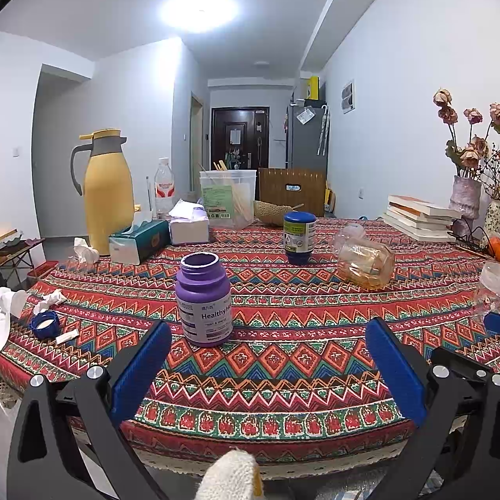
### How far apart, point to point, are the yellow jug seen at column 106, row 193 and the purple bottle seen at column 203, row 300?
427 millimeters

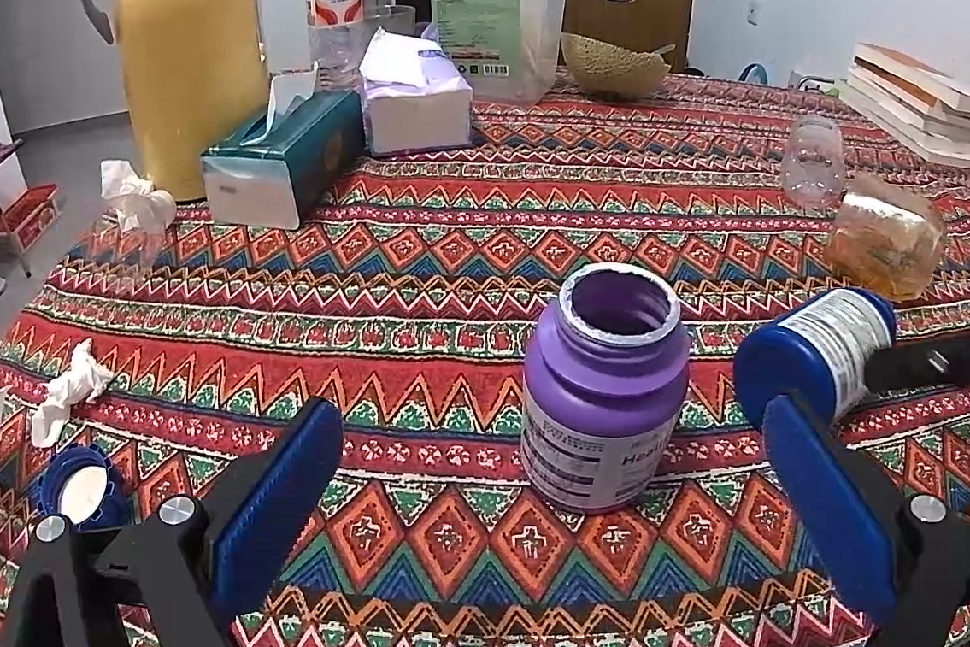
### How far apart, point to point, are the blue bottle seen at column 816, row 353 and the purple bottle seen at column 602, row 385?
108 millimeters

